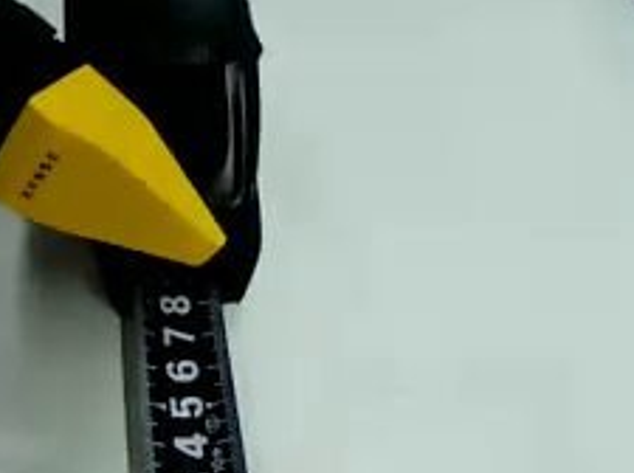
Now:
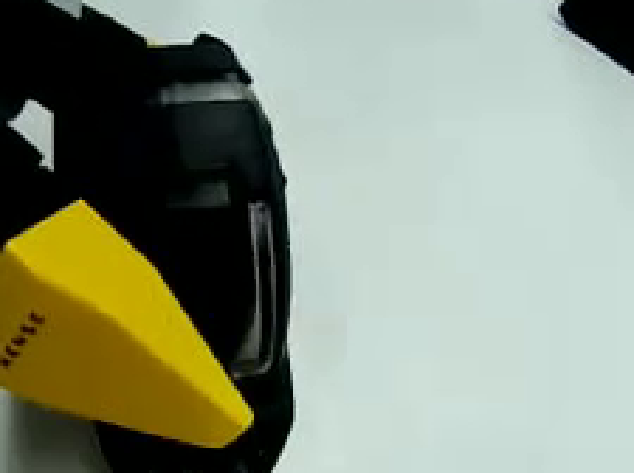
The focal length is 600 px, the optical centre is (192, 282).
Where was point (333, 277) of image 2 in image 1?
[317, 141]
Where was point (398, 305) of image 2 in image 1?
[376, 168]
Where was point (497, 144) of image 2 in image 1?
[482, 37]
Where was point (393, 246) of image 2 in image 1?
[374, 118]
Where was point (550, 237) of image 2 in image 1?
[527, 122]
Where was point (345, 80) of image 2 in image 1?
out of view
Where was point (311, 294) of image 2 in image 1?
[296, 154]
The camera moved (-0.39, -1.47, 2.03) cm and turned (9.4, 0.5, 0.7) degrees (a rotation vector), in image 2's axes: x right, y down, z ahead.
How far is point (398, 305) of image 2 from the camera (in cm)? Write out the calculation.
In image 1: (376, 168)
Lens distortion: too large to triangulate
Estimated depth ≈ 18.2 cm
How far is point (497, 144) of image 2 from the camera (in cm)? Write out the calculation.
In image 1: (482, 37)
Lens distortion: too large to triangulate
Estimated depth ≈ 25.4 cm
